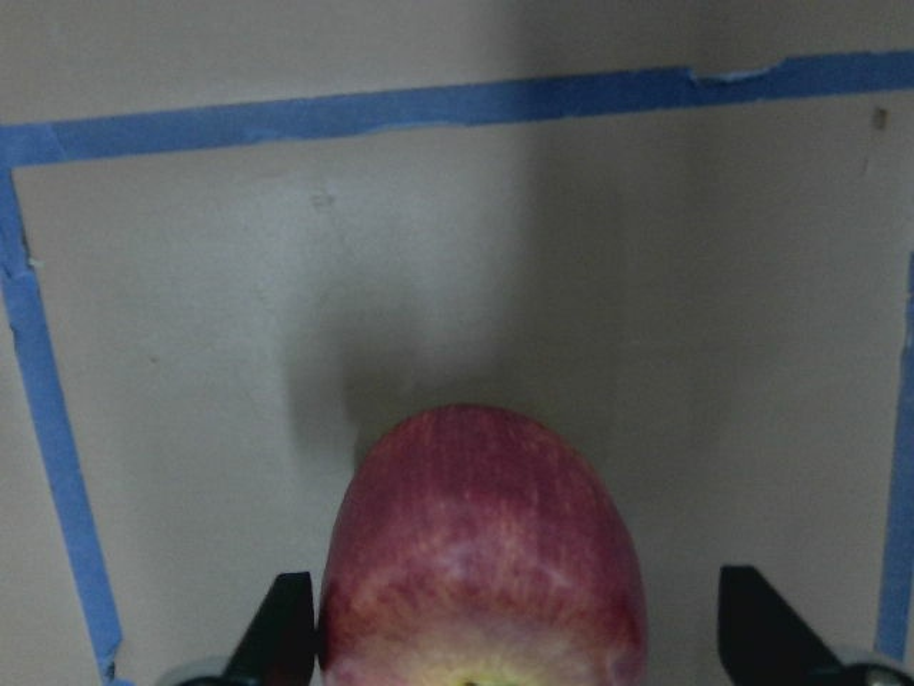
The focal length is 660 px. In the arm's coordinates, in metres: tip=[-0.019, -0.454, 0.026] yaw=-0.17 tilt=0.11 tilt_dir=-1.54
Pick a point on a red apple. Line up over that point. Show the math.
Red apple: pixel (480, 550)
Going straight down, the gripper lands at: (512, 583)
Error right in the picture ~ -0.009 m
Error up in the picture ~ 0.023 m
Picture right, in the arm's axes = (cos(yaw), sin(yaw)) = (cos(-0.17), sin(-0.17)) = (0.986, -0.169)
Picture up, in the arm's axes = (-sin(yaw), cos(yaw)) = (0.169, 0.986)
Move = error right * picture right + error up * picture up = -0.009 * (0.986, -0.169) + 0.023 * (0.169, 0.986) = (-0.005, 0.024) m
New position = tip + move = (-0.019, -0.454) + (-0.005, 0.024) = (-0.024, -0.430) m
Distance to move = sqrt((-0.005)**2 + 0.024**2) = 0.025 m
Lined up before the move (within 0.02 m)? 0.025 >= 0.02, so no
